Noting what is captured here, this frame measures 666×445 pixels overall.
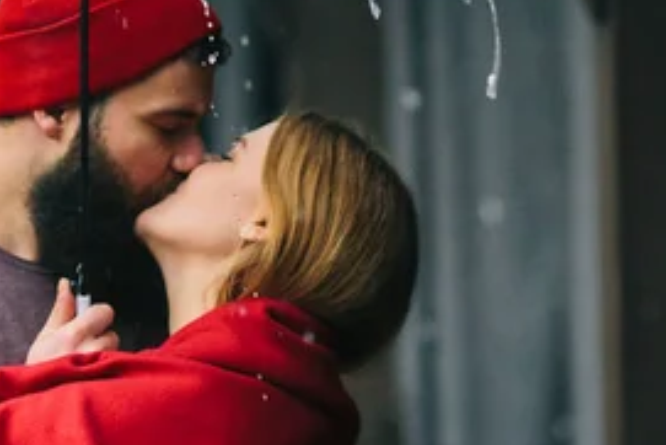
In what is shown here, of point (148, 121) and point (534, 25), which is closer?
point (148, 121)

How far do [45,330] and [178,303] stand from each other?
19 cm

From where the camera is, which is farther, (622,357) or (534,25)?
(534,25)

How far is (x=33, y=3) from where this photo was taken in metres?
3.52

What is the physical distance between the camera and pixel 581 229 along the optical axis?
6833 mm

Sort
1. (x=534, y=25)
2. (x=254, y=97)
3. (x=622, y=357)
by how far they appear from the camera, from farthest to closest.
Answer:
1. (x=254, y=97)
2. (x=534, y=25)
3. (x=622, y=357)

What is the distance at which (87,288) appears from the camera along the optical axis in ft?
11.3

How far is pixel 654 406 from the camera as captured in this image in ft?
18.6

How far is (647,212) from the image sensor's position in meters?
5.59

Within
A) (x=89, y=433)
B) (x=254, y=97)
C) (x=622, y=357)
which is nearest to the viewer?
(x=89, y=433)

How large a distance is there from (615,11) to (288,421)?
2423 millimetres

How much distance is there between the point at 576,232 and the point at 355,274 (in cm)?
357

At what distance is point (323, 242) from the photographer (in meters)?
3.32

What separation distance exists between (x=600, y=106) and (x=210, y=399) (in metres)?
2.54

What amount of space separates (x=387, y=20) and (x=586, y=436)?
1.63m

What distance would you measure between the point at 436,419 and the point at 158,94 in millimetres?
4303

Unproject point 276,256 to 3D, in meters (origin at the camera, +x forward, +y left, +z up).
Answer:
(3.31, 0.07, -0.05)

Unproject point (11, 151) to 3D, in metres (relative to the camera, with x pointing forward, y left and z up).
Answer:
(3.55, 0.46, 0.10)

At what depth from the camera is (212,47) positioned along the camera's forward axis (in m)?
3.54

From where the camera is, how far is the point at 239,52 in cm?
890

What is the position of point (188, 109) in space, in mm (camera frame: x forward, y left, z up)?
(3510, 202, 158)

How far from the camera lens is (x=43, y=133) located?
3.54 meters

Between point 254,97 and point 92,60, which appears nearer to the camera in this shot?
point 92,60
